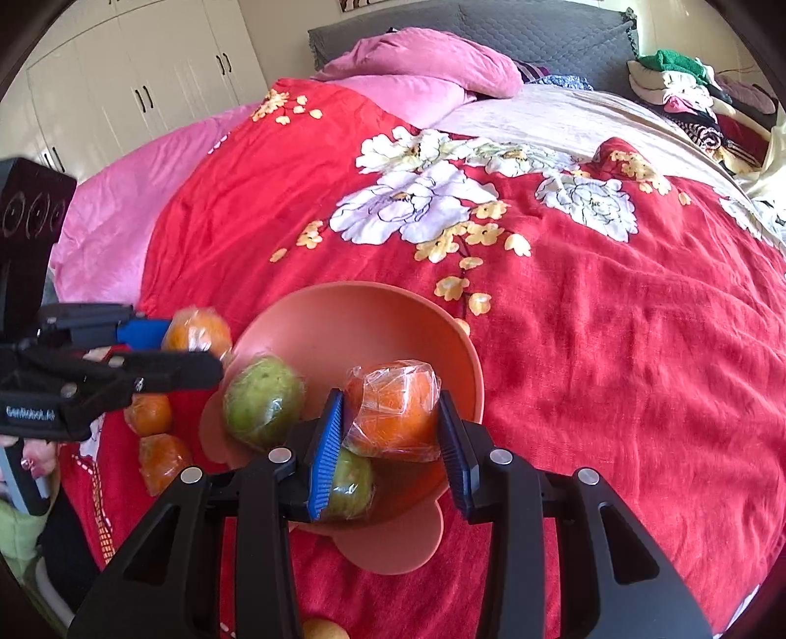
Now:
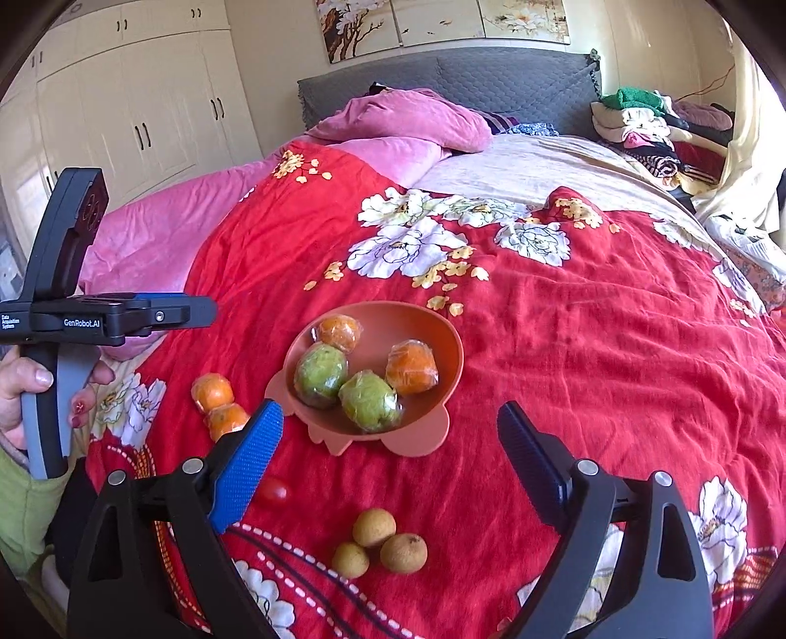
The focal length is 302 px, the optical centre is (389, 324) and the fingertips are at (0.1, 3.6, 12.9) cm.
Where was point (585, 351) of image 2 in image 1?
[672, 399]
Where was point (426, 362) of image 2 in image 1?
[418, 401]
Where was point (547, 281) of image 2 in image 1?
[616, 265]
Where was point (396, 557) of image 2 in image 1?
out of view
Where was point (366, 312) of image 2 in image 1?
[338, 301]
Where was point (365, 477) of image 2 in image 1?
[315, 572]
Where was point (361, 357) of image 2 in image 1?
[326, 373]
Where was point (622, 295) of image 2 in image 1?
[713, 302]
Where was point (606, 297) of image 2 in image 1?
[695, 303]
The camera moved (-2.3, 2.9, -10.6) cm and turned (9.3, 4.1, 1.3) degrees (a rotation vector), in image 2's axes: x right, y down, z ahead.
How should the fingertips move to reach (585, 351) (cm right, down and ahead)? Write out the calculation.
Match in image 1: (672, 399)
Lens distortion: too large to triangulate
Estimated depth ≈ 20.6 cm
Right of the camera ≈ 15.9 cm
Down from the camera ≈ 2.2 cm
Offset = (right, down, depth) - fingertips = (15.9, 2.2, 20.6) - (0.1, 3.6, 12.9) = (15.8, -1.4, 7.7) cm
Would the fingertips close on that exact spot? no
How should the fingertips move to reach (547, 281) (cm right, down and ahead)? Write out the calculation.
Match in image 1: (616, 265)
Lens distortion: too large to triangulate
Estimated depth ≈ 27.8 cm
Right of the camera ≈ 16.3 cm
Down from the camera ≈ -4.4 cm
Offset = (right, down, depth) - fingertips = (16.3, -4.4, 27.8) - (0.1, 3.6, 12.9) = (16.2, -8.0, 14.9) cm
Would the fingertips close on that exact spot? no
